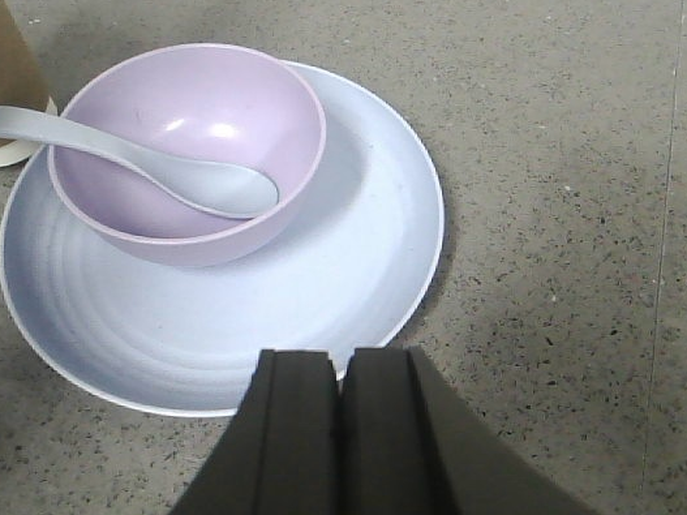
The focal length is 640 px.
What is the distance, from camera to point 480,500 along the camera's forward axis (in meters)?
0.074

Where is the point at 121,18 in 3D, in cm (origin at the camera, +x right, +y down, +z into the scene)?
(-15.9, -17.1, 45.6)

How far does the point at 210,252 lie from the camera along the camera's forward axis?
290 millimetres

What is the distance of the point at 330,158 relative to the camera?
37.5 cm

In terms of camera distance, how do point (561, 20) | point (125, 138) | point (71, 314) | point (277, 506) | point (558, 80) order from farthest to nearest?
point (561, 20), point (558, 80), point (125, 138), point (71, 314), point (277, 506)

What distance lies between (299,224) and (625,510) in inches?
7.99

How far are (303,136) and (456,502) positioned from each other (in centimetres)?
28.4

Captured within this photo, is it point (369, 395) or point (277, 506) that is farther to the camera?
point (369, 395)

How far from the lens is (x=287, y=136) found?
0.356 metres

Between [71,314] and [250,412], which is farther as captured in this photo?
[71,314]

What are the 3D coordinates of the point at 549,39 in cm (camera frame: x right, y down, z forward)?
(14.5, -15.4, 45.1)

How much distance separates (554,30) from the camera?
1.497 ft

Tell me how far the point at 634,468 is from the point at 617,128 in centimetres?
21.1

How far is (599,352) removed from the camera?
1.059 feet

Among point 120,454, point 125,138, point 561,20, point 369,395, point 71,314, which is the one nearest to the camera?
point 369,395

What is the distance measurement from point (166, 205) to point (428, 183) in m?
0.143

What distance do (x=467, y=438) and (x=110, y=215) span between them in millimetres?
274

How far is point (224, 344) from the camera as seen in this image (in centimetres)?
31.6

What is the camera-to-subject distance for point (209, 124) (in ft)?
1.212

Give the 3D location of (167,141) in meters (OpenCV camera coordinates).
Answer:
(-0.101, -0.067, 0.367)

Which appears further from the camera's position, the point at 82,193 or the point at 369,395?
the point at 82,193

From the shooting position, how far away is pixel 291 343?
31.6 centimetres

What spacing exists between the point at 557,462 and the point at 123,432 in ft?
0.640
